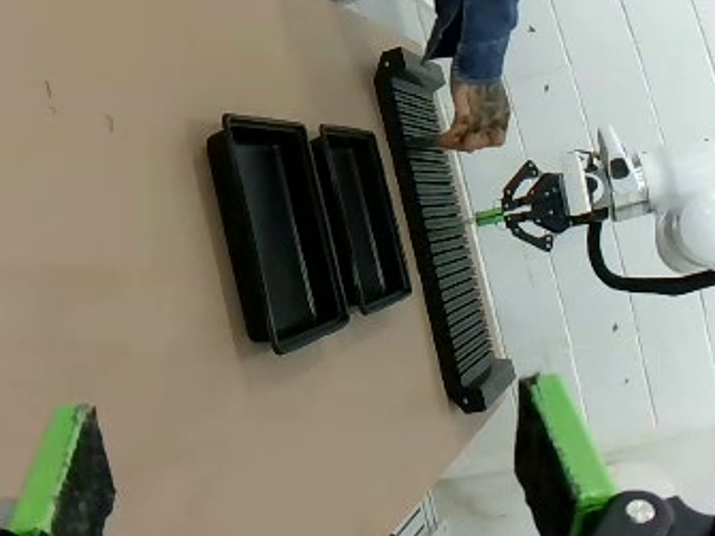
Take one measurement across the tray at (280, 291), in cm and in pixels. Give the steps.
Actual span: about 18.7 cm
Opposite edges: (252, 119), (302, 344)
Span in pixels = sqrt((302 - 252)^2 + (344 - 119)^2) = 230 px
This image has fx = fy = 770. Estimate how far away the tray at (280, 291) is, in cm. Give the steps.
Depth = focal length * actual span / span in pixels = 770 * 18.7 / 230 = 62.6 cm
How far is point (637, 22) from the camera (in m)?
1.95
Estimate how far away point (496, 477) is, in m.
2.07
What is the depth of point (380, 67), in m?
0.99
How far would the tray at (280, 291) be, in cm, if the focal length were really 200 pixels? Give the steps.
Depth = focal length * actual span / span in pixels = 200 * 18.7 / 230 = 16.3 cm
